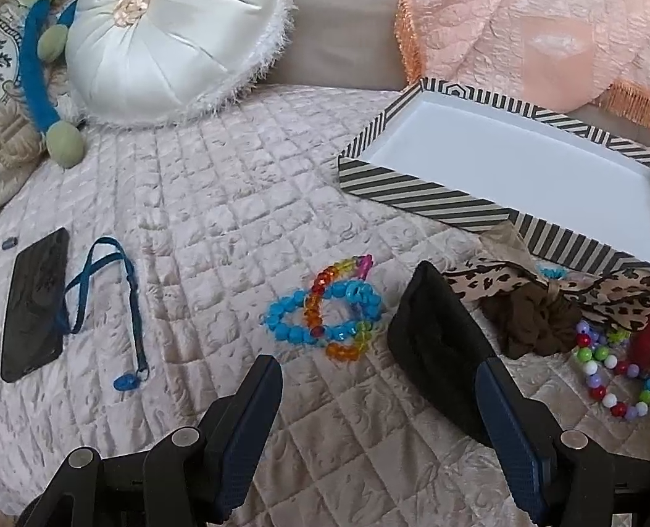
Point [637, 47] vs point [529, 240]: how much deeper into the scene is the first? Reply in plain English.
Answer:
Just about 5 cm.
From the camera, how far is point [441, 17]? Reply in plain English.
Answer:
It's about 40 cm away.
What's the camera depth reading for point [545, 287]? Reply in plain English.
Answer:
Roughly 20 cm from the viewpoint.
Say how far point [287, 440] is from point [423, 122]. Reply in plain English.
Answer:
Close to 37 cm.
